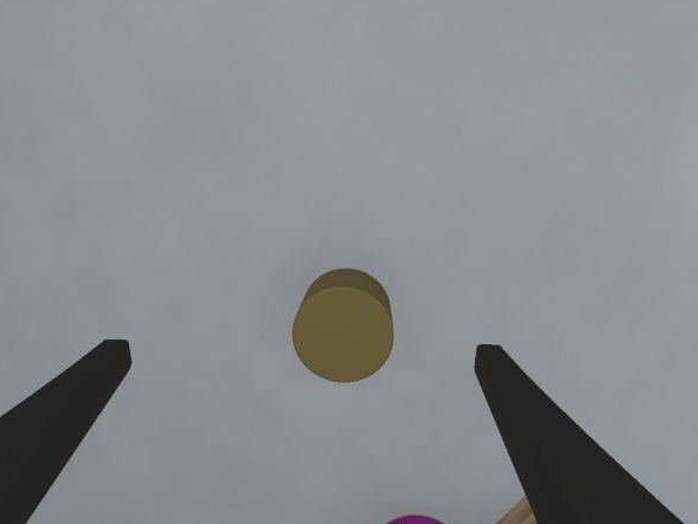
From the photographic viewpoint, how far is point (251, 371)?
274 millimetres

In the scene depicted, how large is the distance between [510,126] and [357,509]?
0.239 m

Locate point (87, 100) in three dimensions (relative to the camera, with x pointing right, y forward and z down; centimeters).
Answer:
(-13.5, 24.1, -8.3)

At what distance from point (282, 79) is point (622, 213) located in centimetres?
18.5

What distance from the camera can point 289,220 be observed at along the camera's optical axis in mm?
251

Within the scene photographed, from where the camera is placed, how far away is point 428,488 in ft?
0.942

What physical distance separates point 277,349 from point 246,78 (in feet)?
0.481

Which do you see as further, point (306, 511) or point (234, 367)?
point (306, 511)

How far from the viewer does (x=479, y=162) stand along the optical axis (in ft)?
0.787

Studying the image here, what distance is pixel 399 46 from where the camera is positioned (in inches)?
8.99

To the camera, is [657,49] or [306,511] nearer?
[657,49]

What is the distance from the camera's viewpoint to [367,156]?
9.51 inches

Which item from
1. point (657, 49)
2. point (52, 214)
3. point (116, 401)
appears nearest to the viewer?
point (657, 49)

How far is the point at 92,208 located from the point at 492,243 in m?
0.216

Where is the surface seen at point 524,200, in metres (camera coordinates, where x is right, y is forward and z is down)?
(0.090, 0.243, -0.032)

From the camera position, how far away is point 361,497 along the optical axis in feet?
0.955

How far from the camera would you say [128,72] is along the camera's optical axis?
9.32 inches
